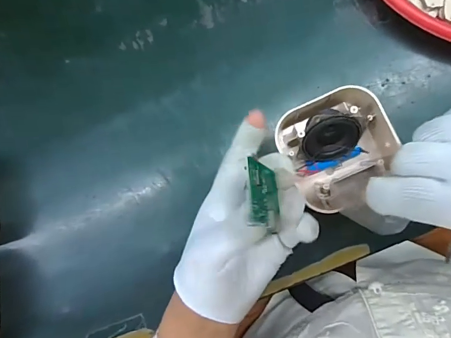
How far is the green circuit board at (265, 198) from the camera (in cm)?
23.4
